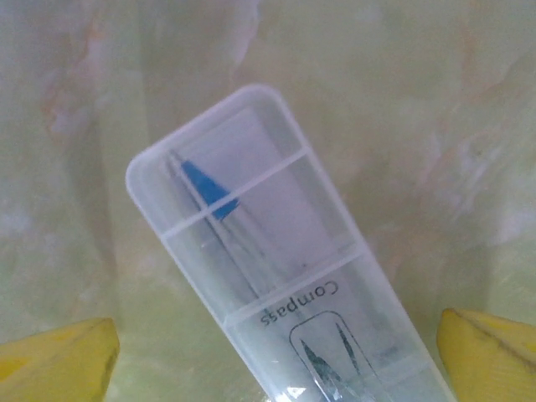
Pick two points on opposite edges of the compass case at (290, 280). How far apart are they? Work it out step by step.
Real span ~ 5.0 cm
Endpoints: (218, 325), (362, 237)
Span in pixels = sqrt((362 - 218)**2 + (325 - 237)**2) = 169 px
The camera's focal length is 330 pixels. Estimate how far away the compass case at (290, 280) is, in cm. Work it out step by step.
Depth = focal length * real span / span in pixels = 330 * 5.0 / 169 = 9.8 cm
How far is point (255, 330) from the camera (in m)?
0.098
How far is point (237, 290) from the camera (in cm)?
9.6
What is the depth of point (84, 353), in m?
0.080
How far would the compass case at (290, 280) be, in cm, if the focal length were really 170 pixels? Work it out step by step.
Depth = focal length * real span / span in pixels = 170 * 5.0 / 169 = 5.0 cm
